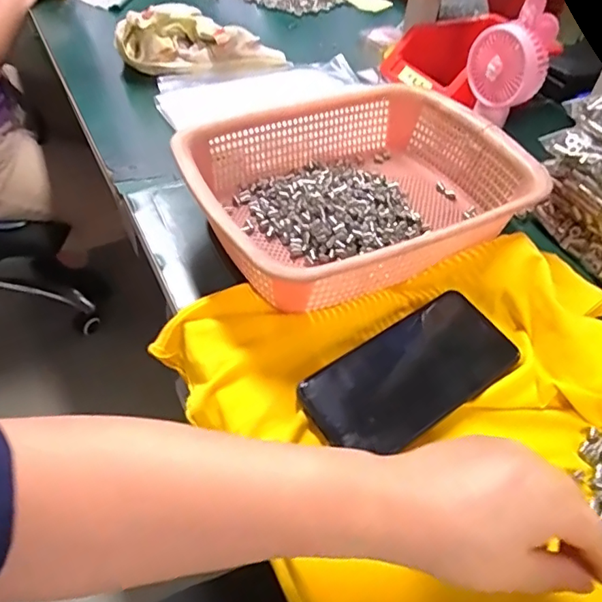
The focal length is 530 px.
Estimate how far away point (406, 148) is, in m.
0.446
